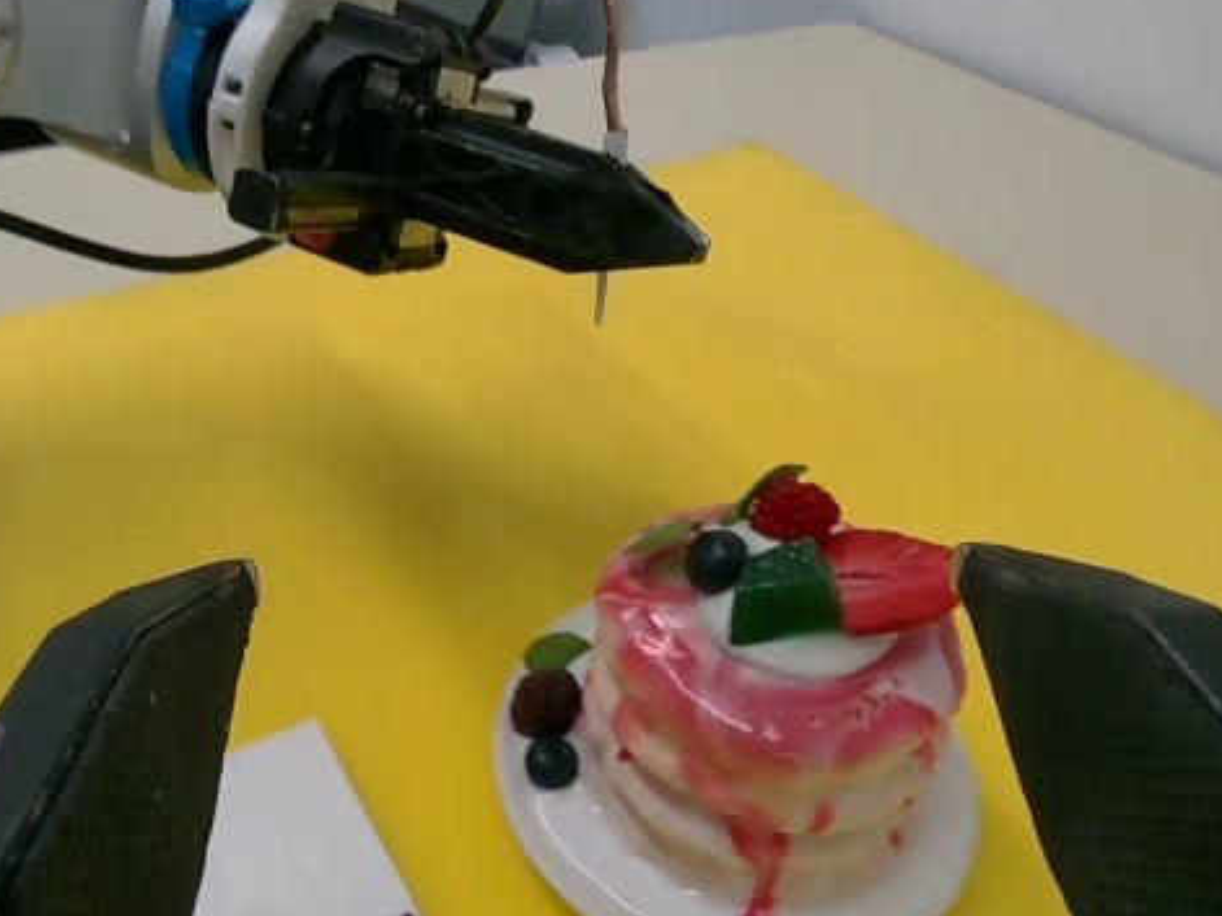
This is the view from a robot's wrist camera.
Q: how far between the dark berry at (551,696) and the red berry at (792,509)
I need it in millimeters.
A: It comes to 82 mm.
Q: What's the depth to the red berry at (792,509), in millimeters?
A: 228 mm.
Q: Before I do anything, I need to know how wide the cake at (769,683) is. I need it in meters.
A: I'd say 0.086 m.
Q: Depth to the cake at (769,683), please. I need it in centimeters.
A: Depth: 20.9 cm.
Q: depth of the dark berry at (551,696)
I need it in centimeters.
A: Depth: 26.5 cm.
